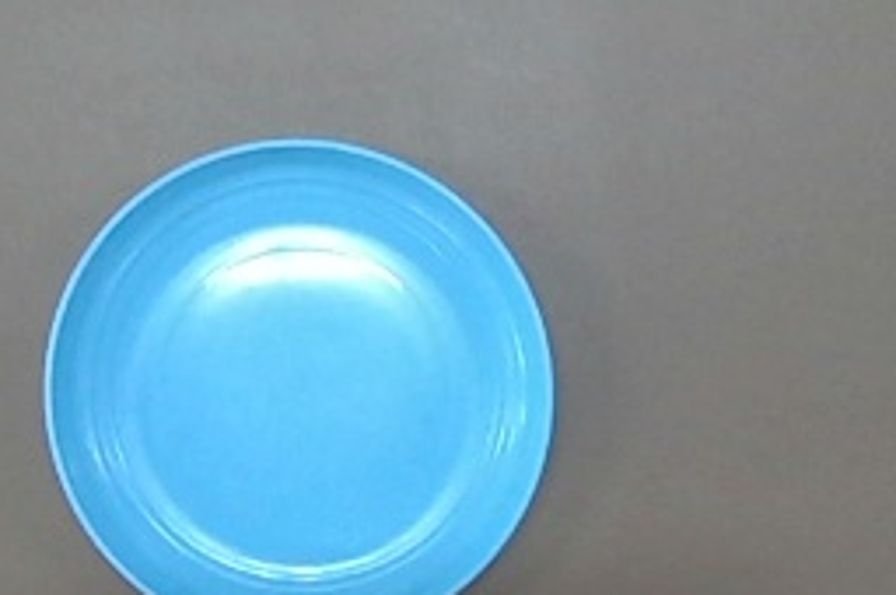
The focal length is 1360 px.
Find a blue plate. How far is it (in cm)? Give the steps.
Pixel: (295, 397)
Endpoints: (43, 393), (554, 393)
Apparent span = 554 - 43 = 511 px
Physical span: about 19.9 cm
Depth = focal length * physical span / apparent span = 1360 * 19.9 / 511 = 53.0 cm
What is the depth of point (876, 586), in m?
0.558
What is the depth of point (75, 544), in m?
0.558
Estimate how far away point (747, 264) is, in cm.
54.5
